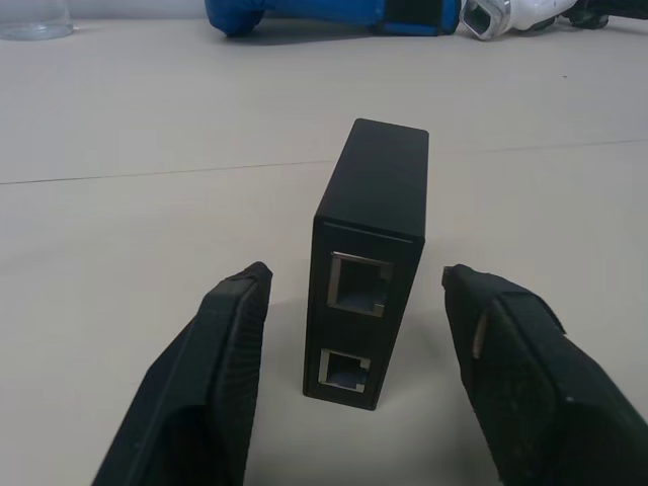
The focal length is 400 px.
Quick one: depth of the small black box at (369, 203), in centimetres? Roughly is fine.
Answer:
8 cm
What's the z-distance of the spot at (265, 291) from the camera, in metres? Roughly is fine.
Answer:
0.10 m
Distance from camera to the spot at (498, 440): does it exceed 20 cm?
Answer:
no
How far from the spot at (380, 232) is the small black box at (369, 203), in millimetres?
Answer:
9 mm
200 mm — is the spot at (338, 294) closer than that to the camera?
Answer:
yes
